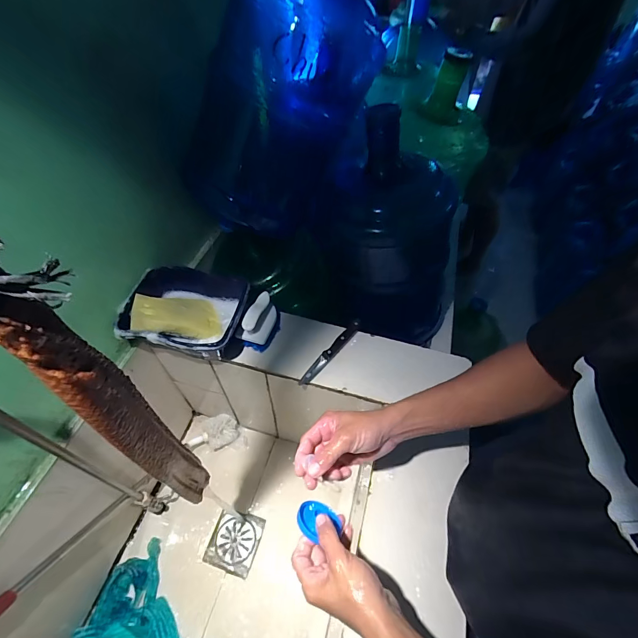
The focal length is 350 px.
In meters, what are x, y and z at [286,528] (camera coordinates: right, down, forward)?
(-0.074, 0.479, 0.795)

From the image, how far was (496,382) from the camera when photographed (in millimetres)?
425

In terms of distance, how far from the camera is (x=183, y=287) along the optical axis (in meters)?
0.696

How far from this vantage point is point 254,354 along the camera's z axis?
25.53 inches

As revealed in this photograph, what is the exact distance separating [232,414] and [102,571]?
1.303 ft

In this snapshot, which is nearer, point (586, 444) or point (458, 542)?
point (586, 444)

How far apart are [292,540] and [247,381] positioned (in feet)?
1.235

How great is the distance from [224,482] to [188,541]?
13.5cm

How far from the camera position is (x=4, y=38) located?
1.545ft

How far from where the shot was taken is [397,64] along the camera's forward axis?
1001 millimetres

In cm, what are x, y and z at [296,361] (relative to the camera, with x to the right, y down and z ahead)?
(-4.2, 7.8, 64.3)

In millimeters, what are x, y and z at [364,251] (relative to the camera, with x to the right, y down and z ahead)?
(81, -119, 613)

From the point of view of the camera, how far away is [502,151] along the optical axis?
4.238 feet

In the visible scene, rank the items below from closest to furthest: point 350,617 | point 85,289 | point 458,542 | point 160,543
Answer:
point 350,617, point 458,542, point 85,289, point 160,543

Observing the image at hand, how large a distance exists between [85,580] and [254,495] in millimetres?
356

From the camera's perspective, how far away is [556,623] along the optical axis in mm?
235

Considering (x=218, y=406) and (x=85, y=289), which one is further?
(x=218, y=406)

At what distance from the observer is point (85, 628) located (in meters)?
0.663

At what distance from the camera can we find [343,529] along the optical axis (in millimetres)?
439

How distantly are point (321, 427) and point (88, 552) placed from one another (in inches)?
25.46

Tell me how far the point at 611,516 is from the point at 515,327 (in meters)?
1.745

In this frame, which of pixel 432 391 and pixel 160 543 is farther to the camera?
pixel 160 543

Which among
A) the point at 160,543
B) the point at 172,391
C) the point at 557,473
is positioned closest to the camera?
the point at 557,473
